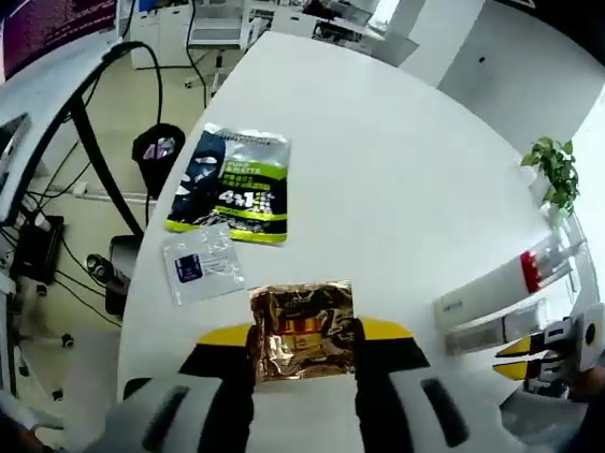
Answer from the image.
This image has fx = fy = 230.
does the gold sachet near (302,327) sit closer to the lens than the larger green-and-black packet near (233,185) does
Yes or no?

yes

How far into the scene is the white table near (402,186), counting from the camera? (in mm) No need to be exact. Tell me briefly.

I'd estimate 308 millimeters.

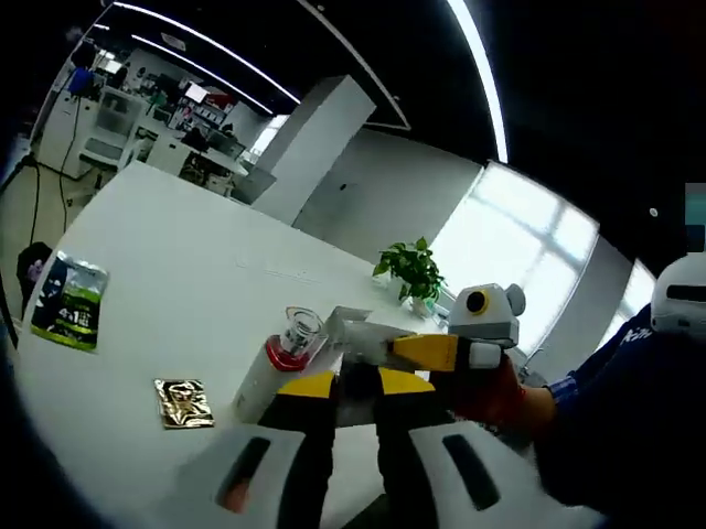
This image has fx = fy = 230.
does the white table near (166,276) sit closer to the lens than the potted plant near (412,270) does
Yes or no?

yes

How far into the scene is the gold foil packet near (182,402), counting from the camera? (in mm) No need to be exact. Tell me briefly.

I'd estimate 168 millimeters.

